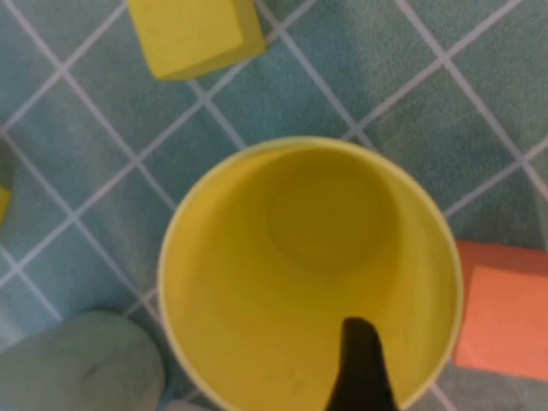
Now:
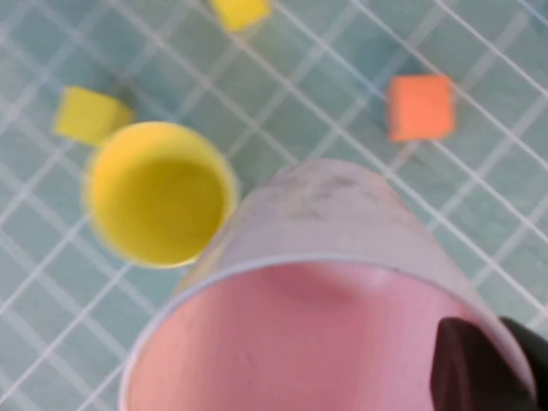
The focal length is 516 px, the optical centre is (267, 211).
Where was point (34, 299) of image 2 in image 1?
out of view
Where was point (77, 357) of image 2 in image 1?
out of view
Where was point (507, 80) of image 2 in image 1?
out of view
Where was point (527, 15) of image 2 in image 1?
out of view
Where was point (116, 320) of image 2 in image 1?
out of view
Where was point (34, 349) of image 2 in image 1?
out of view
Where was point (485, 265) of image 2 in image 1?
out of view
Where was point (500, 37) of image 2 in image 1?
out of view
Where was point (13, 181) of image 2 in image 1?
out of view
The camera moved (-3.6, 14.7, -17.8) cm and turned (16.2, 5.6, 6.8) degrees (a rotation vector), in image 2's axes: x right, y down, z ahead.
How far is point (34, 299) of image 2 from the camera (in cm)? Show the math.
In image 1: out of view, so can't triangulate
Estimated depth ≈ 39.7 cm
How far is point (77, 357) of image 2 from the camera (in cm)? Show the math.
In image 1: out of view, so can't triangulate
Estimated depth ≈ 39.8 cm
